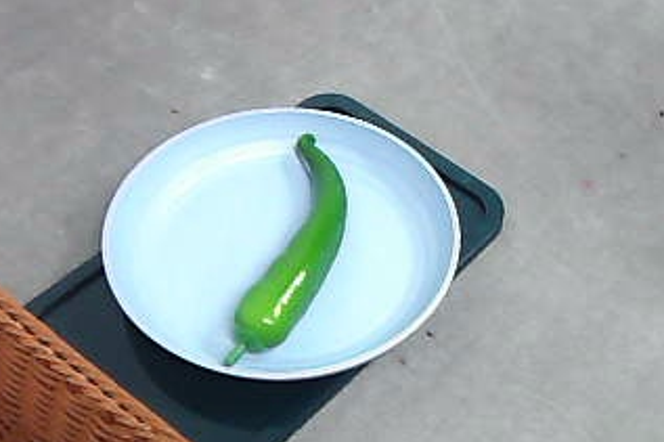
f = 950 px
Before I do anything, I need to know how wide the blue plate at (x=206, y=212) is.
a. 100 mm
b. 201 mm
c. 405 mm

b

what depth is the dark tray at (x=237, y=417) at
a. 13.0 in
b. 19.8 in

b

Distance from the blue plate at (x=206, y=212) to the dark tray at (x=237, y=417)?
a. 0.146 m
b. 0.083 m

a

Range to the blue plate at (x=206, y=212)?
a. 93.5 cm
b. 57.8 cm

b

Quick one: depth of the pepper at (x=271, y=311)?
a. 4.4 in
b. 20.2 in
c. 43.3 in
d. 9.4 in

b

